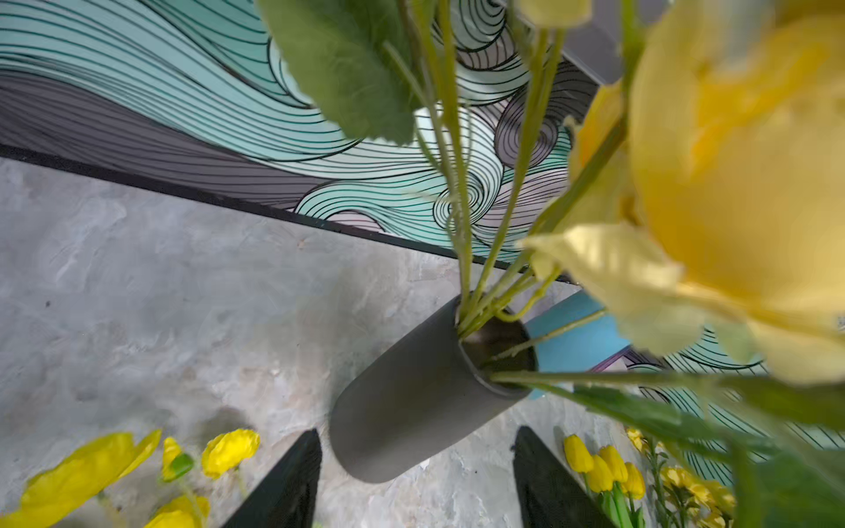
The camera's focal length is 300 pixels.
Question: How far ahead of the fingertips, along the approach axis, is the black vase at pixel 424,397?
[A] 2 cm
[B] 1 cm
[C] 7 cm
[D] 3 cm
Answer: [C] 7 cm

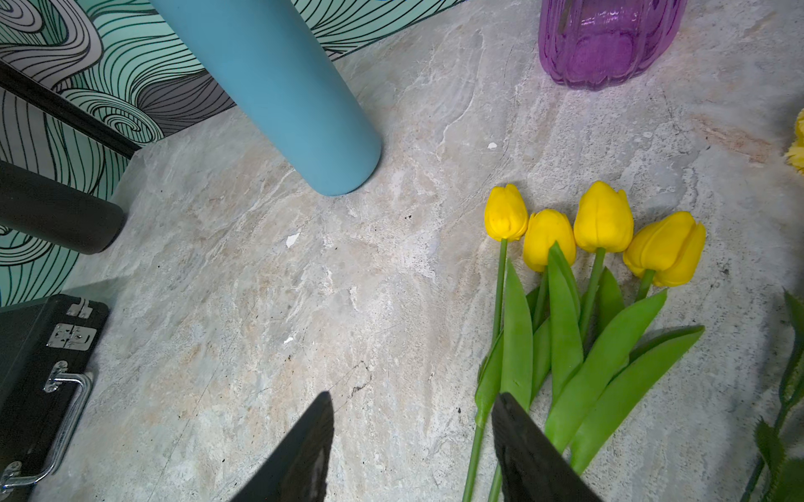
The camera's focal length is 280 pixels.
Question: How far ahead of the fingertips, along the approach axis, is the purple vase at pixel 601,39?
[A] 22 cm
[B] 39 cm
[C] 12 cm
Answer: [A] 22 cm

